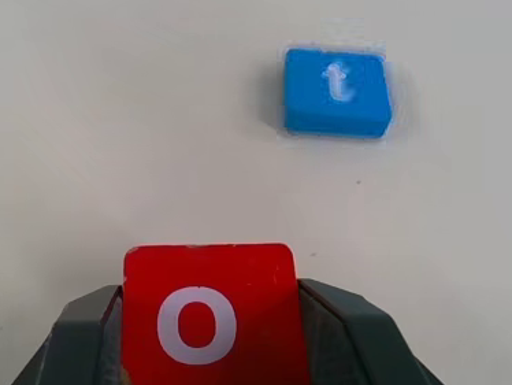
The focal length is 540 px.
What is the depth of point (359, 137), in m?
0.167
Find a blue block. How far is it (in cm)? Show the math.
Location: (336, 95)
Endpoints: (285, 89), (389, 97)
Size in pixels = sqrt((389 - 285)^2 + (97 - 89)^2) = 104 px
Actual size: about 3.1 cm
Depth = focal length * actual size / size in pixels = 540 * 3.1 / 104 = 16.1 cm
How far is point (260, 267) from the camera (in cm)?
10.0
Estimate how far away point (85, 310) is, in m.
0.087
